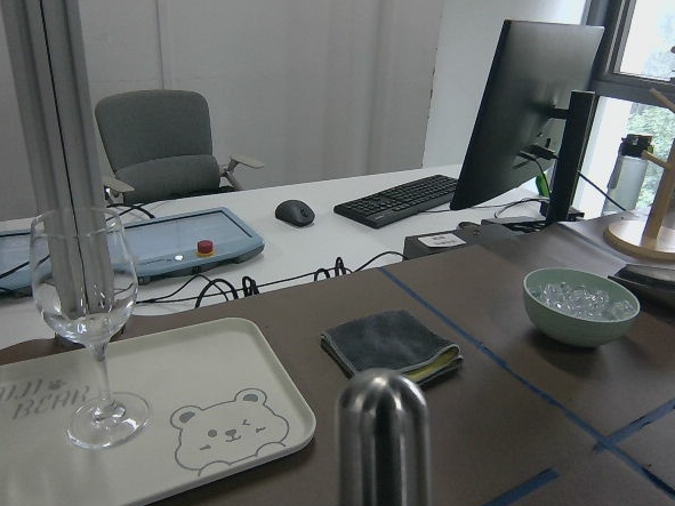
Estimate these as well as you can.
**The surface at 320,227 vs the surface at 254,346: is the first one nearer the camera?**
No.

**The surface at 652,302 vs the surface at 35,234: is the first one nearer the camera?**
No.

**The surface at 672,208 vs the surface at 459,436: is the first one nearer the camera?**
No.

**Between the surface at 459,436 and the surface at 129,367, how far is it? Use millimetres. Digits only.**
345

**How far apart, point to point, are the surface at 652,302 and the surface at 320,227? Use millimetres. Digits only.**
688

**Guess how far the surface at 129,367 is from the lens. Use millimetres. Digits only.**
565

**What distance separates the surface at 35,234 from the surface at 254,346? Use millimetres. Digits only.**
270

